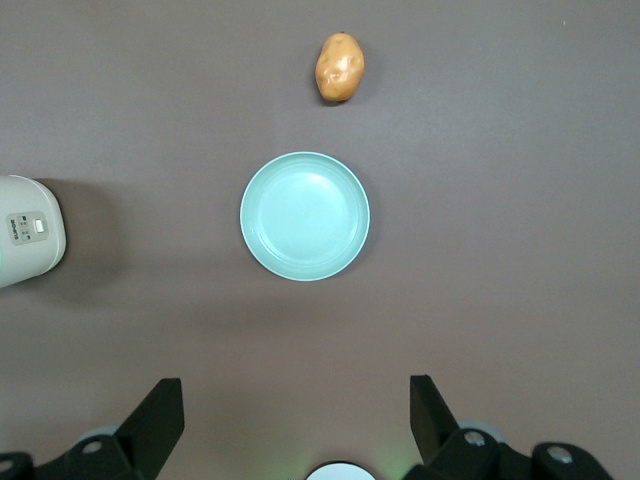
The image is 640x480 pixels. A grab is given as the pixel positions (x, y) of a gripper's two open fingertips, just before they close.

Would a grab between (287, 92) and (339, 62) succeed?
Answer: No

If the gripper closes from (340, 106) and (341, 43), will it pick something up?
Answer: No

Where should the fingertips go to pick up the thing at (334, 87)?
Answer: [[312, 57], [366, 84]]

